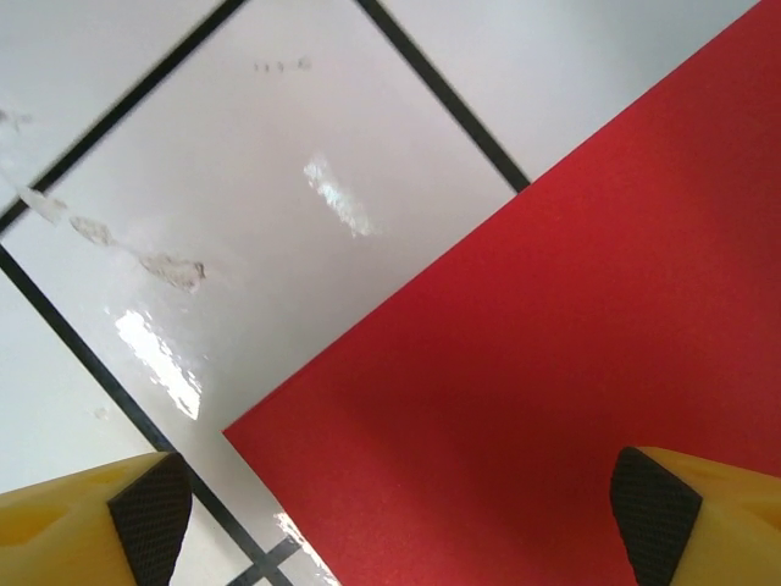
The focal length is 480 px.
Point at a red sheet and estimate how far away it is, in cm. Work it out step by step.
Location: (441, 451)
Edge pixels: (498, 213), (688, 452)
Apparent size = sqrt((688 - 498)^2 + (452 - 213)^2) = 305 px
Physical size ≈ 6.6 cm
Depth = focal length * physical size / apparent size = 480 * 6.6 / 305 = 10.4 cm
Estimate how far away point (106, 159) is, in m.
0.107
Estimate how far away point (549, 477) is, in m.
0.106
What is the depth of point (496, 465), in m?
0.107
